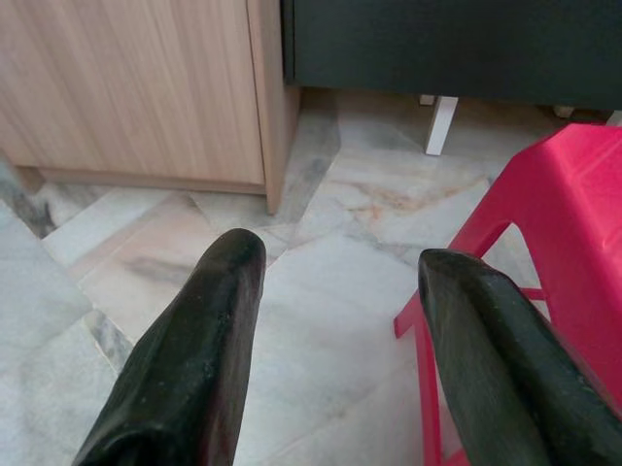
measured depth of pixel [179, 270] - 0.756 m
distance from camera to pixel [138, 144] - 0.735 m
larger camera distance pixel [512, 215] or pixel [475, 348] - pixel [512, 215]
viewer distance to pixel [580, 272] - 0.264 m
